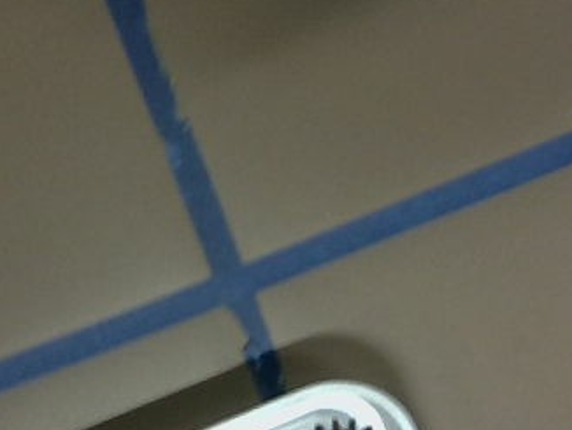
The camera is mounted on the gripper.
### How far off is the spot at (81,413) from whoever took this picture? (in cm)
About 25.3 cm

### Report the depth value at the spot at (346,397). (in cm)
About 25.0 cm

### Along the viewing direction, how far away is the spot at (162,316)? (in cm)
About 24.9 cm

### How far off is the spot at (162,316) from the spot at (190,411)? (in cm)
About 3.3 cm

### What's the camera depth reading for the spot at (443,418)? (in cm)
About 26.8 cm

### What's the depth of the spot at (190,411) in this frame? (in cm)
About 25.7 cm

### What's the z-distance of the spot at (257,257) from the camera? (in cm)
About 24.9 cm

